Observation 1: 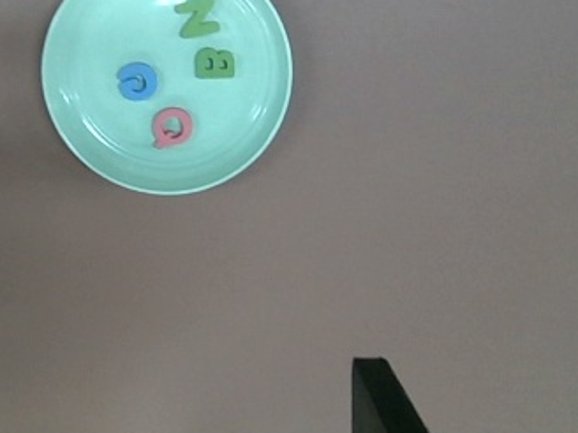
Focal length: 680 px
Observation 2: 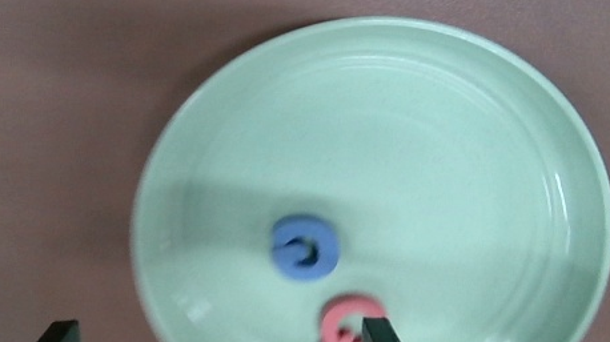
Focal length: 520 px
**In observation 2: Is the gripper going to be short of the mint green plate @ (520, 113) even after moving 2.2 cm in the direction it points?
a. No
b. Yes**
b.

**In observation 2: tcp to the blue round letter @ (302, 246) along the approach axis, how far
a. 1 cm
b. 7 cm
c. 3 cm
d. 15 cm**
b.

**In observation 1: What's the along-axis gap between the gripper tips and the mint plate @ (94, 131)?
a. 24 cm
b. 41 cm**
b.

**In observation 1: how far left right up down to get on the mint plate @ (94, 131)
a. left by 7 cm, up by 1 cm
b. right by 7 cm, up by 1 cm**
a.

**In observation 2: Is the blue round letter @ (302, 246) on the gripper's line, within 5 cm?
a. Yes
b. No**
a.

